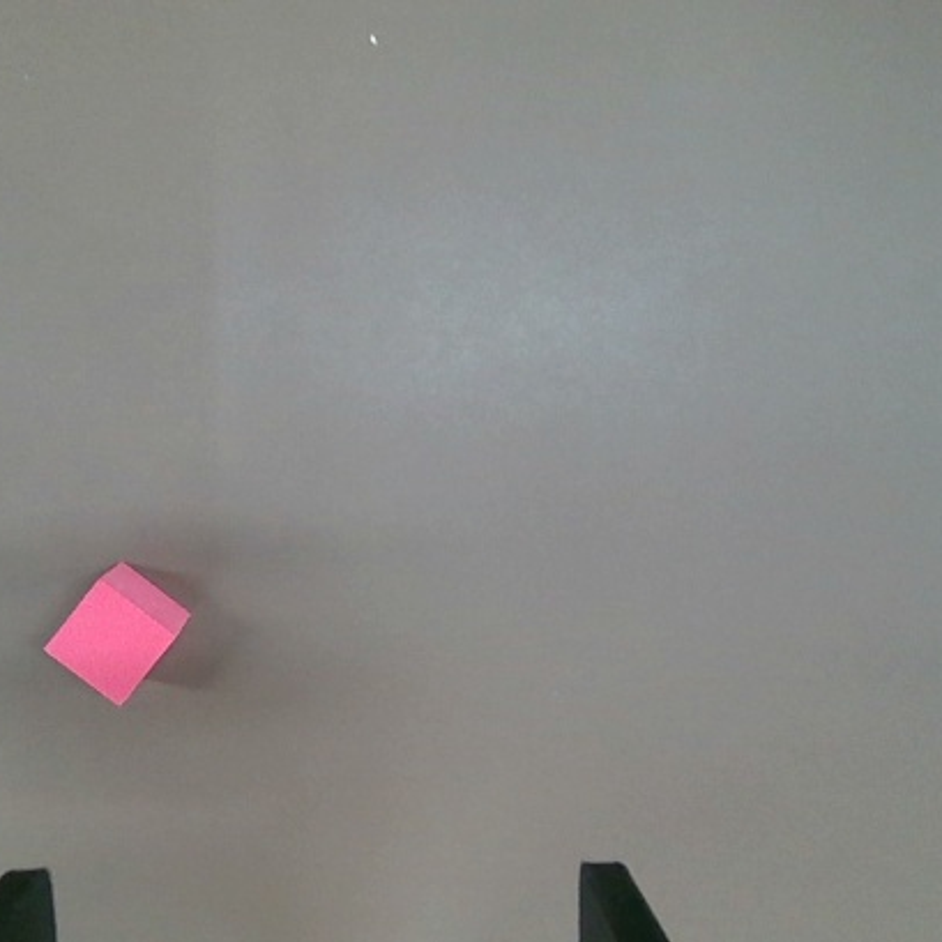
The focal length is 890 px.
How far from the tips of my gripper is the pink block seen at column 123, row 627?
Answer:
42.0 cm
